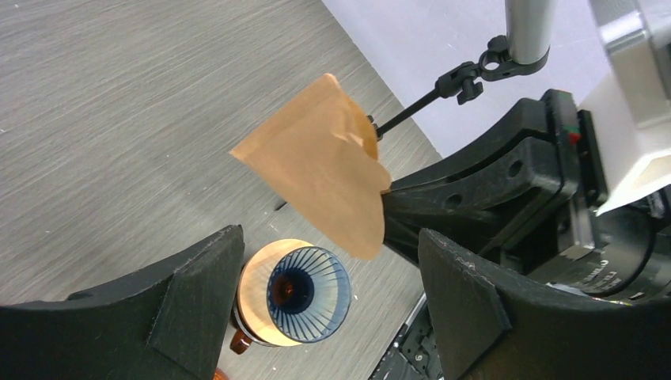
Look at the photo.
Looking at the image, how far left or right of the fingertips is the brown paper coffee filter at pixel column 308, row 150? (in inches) left: 0.4 inches
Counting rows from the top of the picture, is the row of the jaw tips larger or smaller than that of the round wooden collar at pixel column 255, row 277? smaller
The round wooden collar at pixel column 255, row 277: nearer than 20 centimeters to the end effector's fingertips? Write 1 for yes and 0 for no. 0
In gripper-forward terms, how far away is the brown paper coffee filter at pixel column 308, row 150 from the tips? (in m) 0.041 meters
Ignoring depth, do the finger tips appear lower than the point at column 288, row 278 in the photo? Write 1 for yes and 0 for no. 0
